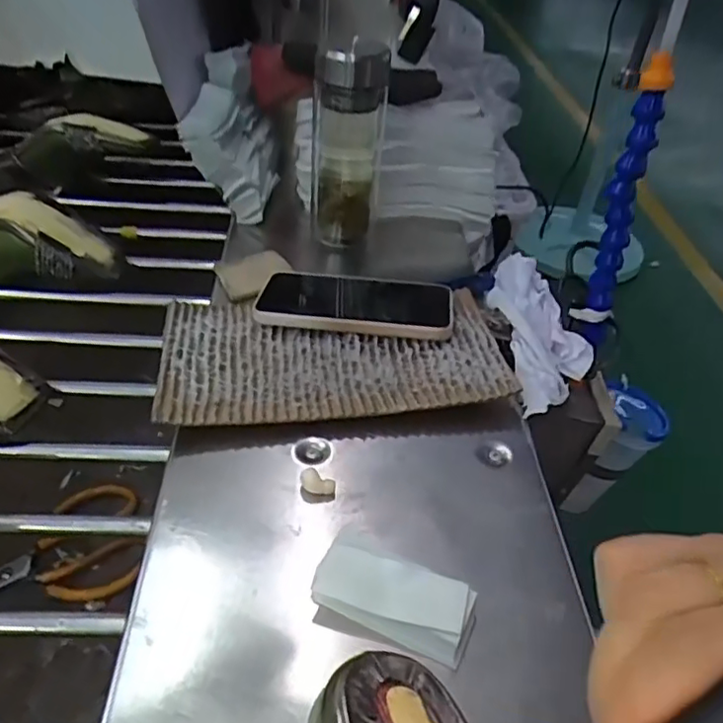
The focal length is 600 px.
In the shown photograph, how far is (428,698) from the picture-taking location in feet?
0.730

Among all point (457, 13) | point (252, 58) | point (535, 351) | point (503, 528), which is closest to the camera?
point (503, 528)

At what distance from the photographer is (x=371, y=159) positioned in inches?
23.48

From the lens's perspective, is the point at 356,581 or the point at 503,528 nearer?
the point at 356,581

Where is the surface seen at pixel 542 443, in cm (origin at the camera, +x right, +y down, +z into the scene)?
(15.8, 7.2, 52.6)

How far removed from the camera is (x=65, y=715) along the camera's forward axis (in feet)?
1.561

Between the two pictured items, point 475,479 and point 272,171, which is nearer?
point 475,479

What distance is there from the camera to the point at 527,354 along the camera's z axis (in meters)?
0.463

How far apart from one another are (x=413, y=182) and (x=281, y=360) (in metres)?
0.279

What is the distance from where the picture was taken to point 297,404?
0.415 meters

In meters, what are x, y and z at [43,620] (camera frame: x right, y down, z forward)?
(-0.187, 0.152, 0.354)

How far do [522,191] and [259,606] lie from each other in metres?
1.097

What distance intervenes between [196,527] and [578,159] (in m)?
1.881

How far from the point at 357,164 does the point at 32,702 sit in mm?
545

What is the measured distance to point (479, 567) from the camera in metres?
0.345

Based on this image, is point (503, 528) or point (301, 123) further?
point (301, 123)

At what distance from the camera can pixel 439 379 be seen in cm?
43.9

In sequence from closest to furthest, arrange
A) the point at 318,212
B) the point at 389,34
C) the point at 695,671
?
the point at 695,671 < the point at 318,212 < the point at 389,34

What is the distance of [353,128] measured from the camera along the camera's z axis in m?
0.555

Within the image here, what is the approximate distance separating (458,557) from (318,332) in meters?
0.206

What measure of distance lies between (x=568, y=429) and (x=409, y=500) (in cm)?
20.3

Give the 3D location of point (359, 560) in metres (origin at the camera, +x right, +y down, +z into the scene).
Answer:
(-0.001, 0.108, 0.327)

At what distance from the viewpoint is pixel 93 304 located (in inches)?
22.77
